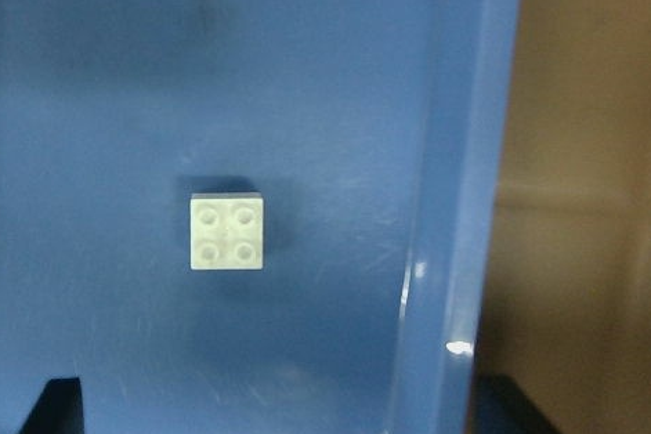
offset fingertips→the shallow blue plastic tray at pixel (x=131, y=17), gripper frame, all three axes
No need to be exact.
59 mm to the left, then 104 mm up, then 144 mm forward.
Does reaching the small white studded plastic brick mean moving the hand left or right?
Left.
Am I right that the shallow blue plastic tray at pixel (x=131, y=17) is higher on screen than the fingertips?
Yes.
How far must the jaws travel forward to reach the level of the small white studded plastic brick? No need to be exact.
Roughly 125 mm.
